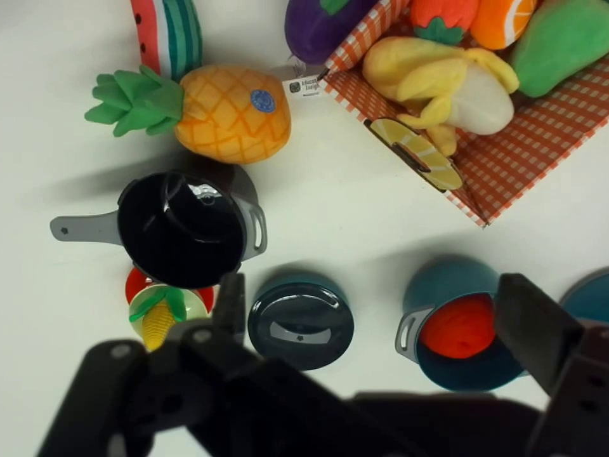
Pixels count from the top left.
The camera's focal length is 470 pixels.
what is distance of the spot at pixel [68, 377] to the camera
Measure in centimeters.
I'd say 56.5 centimeters.

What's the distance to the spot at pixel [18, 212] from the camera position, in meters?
I'd estimate 0.475 meters.

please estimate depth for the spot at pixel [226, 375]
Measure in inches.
It's about 3.7 inches away.

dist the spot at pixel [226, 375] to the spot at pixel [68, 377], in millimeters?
Approximately 569 millimeters.

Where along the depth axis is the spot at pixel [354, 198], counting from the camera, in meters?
Roughly 0.474 meters from the viewpoint.

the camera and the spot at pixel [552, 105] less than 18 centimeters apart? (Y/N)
N

